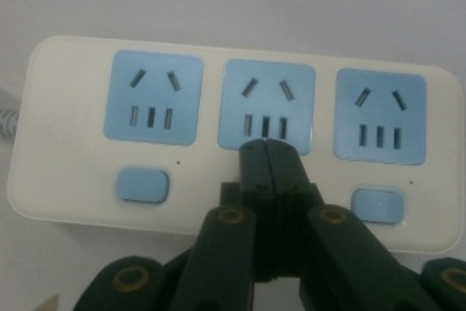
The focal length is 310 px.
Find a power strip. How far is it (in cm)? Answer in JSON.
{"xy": [78, 166], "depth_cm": 11.2}
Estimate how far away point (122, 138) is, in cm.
11.3
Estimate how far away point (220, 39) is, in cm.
14.9
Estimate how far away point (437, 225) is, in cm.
10.9
